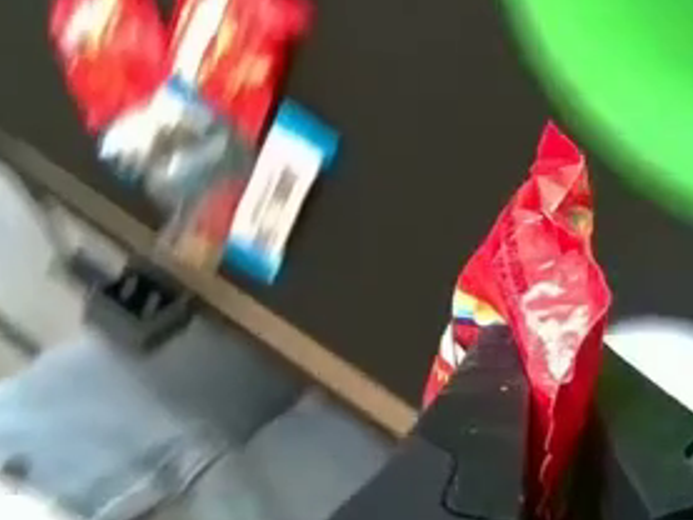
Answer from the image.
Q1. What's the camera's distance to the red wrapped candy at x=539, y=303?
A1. 0.091 m

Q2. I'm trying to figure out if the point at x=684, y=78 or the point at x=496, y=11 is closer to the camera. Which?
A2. the point at x=684, y=78

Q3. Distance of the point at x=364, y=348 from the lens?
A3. 0.463 m

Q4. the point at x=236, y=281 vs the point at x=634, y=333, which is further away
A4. the point at x=236, y=281

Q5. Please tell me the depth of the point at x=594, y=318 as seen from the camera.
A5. 0.085 m

